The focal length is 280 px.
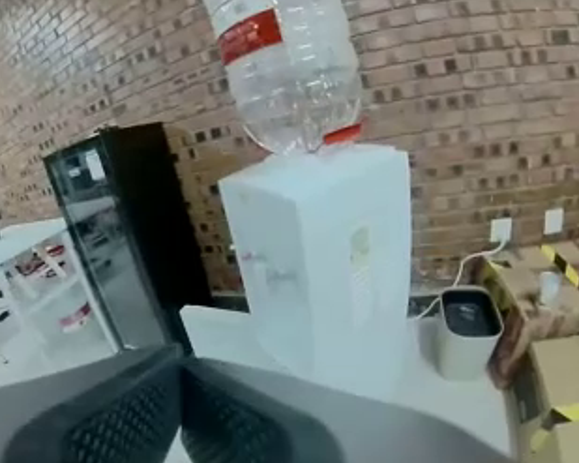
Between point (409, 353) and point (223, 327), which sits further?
point (409, 353)

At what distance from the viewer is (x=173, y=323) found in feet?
3.448

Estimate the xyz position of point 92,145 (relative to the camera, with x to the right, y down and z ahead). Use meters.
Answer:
(-0.614, -0.283, 0.725)

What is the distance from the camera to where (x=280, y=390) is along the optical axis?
84 millimetres

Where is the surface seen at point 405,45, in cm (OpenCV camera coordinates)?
(42.1, -58.3, 86.2)

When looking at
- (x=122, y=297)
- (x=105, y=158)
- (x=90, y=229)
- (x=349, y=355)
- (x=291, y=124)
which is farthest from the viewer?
(x=122, y=297)

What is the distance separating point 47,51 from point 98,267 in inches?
48.12

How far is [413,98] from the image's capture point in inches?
36.80

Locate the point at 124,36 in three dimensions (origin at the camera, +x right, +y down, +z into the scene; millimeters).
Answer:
(-642, -858, 904)

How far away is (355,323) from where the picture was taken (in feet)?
1.868

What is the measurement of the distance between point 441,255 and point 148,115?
1344 mm

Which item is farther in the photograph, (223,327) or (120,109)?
(120,109)

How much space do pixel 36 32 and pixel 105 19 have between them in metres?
0.551

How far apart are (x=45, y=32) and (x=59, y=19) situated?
0.130 metres

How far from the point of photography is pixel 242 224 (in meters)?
0.599

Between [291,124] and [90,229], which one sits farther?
[90,229]

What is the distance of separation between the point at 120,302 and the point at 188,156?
70.2 cm

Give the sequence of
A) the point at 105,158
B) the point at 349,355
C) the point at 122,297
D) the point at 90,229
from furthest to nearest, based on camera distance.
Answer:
the point at 122,297, the point at 90,229, the point at 105,158, the point at 349,355

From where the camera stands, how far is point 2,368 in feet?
3.167

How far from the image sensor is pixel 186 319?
0.896 m

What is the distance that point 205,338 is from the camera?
3.003ft

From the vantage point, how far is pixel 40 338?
1.142 meters

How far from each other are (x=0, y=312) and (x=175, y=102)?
2251 mm
